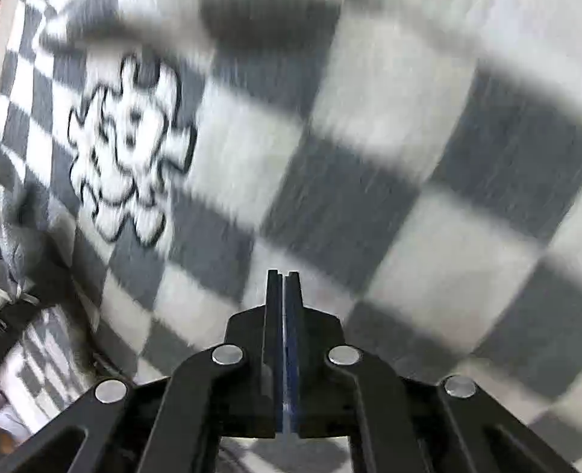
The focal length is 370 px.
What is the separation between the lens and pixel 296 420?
0.071 meters

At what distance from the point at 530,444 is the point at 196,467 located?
61mm

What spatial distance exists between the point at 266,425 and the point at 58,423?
42 millimetres

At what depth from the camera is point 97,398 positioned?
0.065 metres

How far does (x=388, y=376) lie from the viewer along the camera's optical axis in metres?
0.073

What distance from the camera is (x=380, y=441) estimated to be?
2.23 inches

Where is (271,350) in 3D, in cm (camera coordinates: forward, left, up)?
(8.8, 0.5, -2.8)

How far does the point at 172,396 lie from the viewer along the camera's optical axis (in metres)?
0.066

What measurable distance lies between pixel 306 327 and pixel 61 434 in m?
0.065

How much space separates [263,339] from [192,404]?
0.098 feet

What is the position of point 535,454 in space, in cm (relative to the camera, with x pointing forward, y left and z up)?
(5.0, -4.6, -4.3)

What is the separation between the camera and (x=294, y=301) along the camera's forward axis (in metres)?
0.105

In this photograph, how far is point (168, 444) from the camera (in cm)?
5.5

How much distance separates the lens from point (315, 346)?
0.090m

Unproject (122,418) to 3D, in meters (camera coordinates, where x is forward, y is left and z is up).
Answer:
(0.062, 0.032, -0.037)

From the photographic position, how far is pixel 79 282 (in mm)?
240
